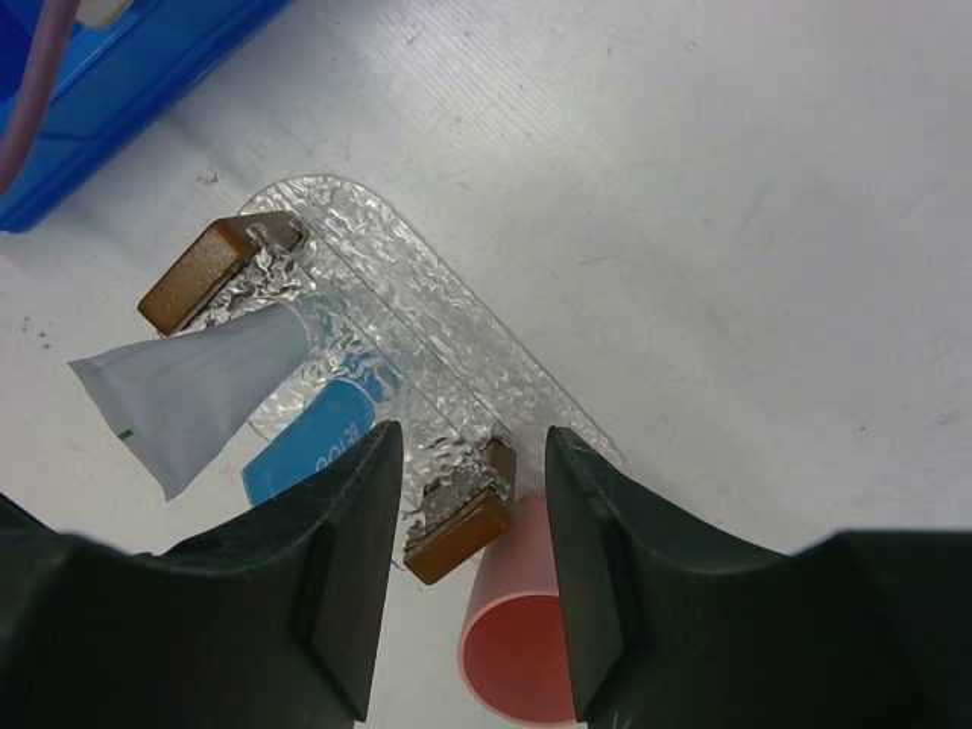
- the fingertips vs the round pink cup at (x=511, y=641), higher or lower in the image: higher
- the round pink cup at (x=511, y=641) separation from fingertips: 0.212m
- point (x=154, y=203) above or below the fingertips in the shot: above
